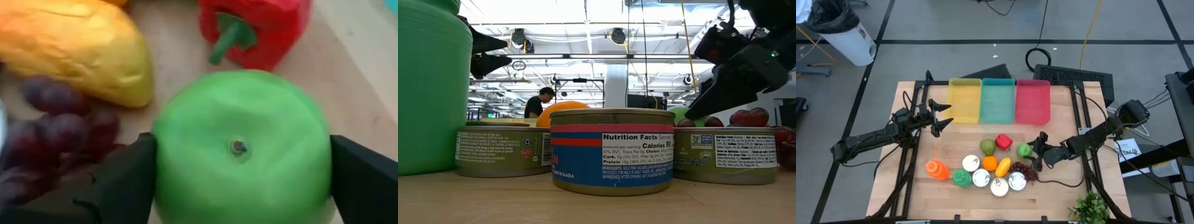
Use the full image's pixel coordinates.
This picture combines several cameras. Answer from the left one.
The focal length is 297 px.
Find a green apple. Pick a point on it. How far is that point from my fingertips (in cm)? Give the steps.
Where the fingertips would meet: pixel (240, 146), depth ≈ 10.9 cm
Green apple: pixel (239, 168), depth ≈ 8.8 cm
Ahead = object depth − fingertip depth = 8.8 − 10.9 = -2.1 cm
Right of the fingertips ≈ -0.2 cm
Down from the fingertips ≈ 0.3 cm
Straight-line distance = √(ahead² + right² + down²) = √((-2.1)² + (-0.2)² + 0.3²) = 2.1 cm
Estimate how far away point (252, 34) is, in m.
0.170
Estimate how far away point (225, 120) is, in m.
0.095
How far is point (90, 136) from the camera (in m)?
0.136
